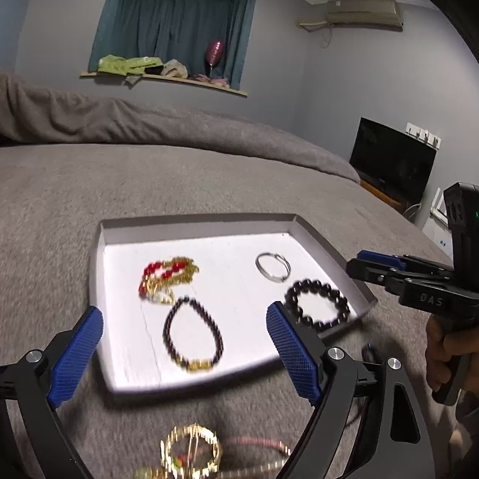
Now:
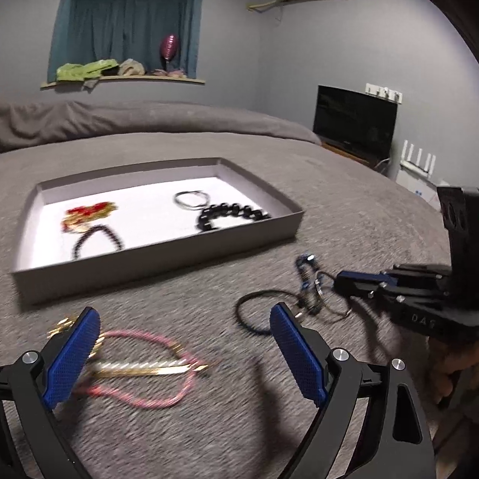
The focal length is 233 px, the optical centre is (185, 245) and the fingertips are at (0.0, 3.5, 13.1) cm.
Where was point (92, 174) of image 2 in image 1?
[163, 219]
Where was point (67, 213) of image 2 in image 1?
[144, 273]
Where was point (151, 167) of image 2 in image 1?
[228, 218]
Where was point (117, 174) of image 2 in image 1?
[191, 222]
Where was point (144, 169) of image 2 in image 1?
[221, 220]
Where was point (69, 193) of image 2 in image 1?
[136, 236]
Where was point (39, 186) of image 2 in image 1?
[101, 225]
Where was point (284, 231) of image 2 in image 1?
[357, 319]
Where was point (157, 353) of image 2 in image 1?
[269, 455]
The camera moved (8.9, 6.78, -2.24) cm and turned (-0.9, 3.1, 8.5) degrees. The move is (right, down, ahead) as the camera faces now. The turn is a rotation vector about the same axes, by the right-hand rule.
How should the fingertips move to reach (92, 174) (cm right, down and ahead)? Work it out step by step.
Match in image 1: (163, 219)
Lens distortion: too large to triangulate
Depth by eye ~ 29.3 cm
Right of the camera ~ -12.9 cm
Down from the camera ~ -9.7 cm
Offset = (right, down, depth) - fingertips = (-12.9, -9.7, 29.3) - (0.0, 3.5, 13.1) = (-12.9, -13.2, 16.2) cm
Would the fingertips close on that exact spot? no
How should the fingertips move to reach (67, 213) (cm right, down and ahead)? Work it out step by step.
Match in image 1: (144, 273)
Lens distortion: too large to triangulate
Depth by eye ~ 24.5 cm
Right of the camera ~ -13.8 cm
Down from the camera ~ -3.7 cm
Offset = (right, down, depth) - fingertips = (-13.8, -3.7, 24.5) - (0.0, 3.5, 13.1) = (-13.8, -7.2, 11.4) cm
Would the fingertips close on that exact spot? no
